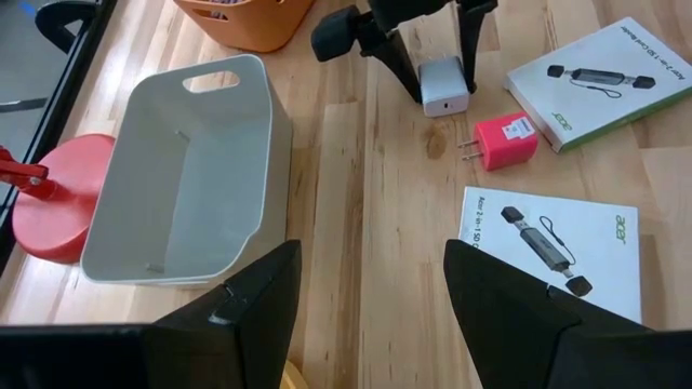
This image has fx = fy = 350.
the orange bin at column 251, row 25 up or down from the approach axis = up
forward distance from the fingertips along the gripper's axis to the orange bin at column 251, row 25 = 322 mm
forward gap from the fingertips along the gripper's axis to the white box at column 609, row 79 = 211 mm
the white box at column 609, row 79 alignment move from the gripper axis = 208 mm to the right and 49 mm up
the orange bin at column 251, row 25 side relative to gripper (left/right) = left
